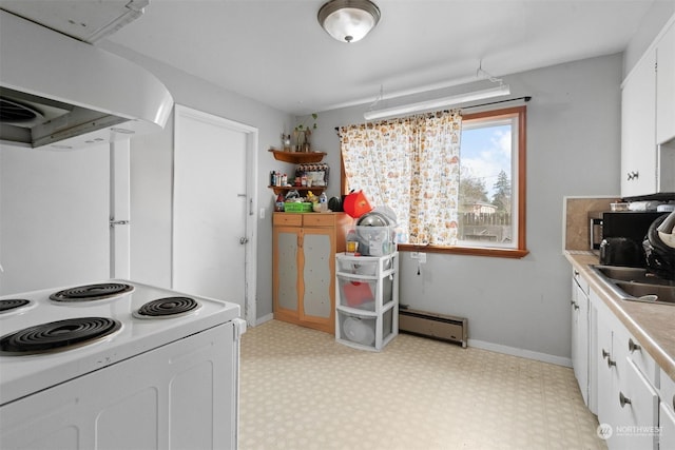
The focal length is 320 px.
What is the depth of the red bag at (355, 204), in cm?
323.8
